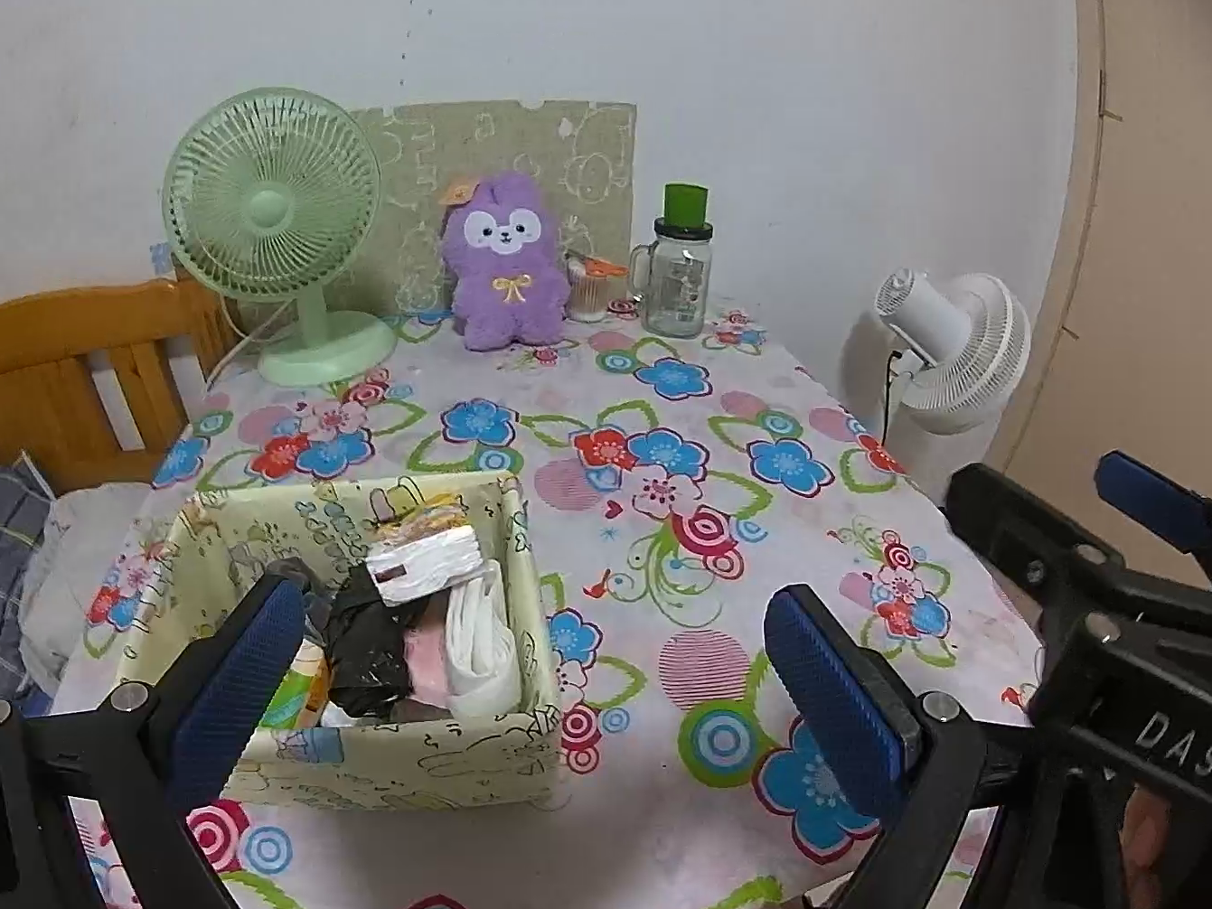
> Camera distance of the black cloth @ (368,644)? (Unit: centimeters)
23.5 cm
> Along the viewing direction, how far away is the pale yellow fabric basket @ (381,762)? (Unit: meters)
0.178 m
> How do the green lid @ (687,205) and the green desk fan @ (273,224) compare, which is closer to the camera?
The green desk fan
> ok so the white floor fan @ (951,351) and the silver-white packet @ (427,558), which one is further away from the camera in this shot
The white floor fan
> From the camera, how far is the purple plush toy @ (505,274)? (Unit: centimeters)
62.0 cm
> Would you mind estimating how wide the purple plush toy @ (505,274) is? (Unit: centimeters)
12.2 cm
